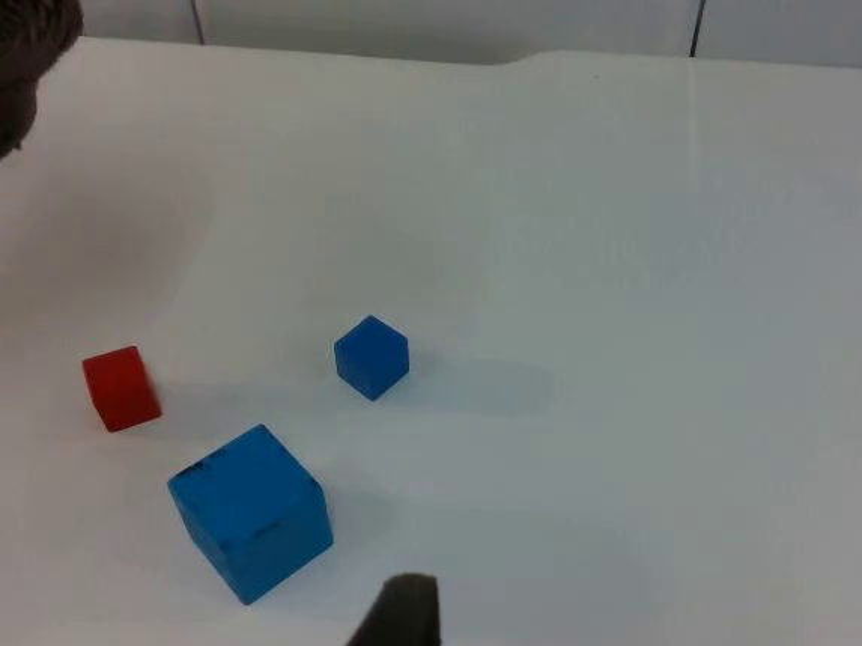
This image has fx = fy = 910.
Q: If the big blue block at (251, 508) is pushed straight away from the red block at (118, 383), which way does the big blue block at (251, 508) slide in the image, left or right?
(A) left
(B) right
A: (B) right
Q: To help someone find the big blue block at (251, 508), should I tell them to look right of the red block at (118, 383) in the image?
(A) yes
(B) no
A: (A) yes
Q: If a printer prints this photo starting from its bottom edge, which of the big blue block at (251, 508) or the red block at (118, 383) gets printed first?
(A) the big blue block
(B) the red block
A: (A) the big blue block
